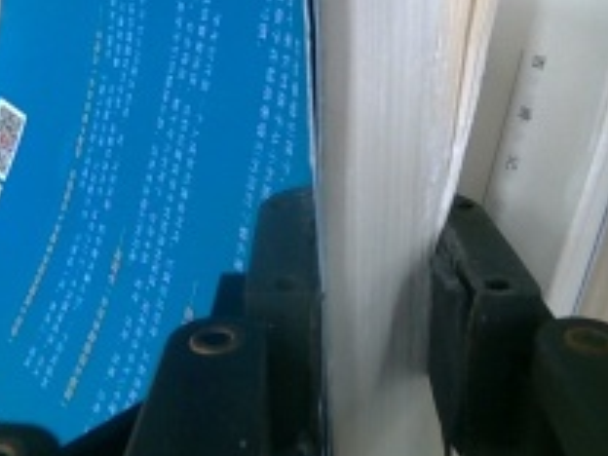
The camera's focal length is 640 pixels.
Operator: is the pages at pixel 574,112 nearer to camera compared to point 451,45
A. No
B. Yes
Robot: A. No
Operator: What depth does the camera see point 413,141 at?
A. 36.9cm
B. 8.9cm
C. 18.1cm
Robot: B. 8.9cm
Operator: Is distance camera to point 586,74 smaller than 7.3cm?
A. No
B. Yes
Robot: A. No
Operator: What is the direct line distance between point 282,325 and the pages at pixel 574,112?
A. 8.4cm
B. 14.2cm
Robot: A. 8.4cm
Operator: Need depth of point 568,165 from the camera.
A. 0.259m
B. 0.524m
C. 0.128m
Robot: C. 0.128m
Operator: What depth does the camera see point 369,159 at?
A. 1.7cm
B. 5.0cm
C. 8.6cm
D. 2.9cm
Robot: C. 8.6cm
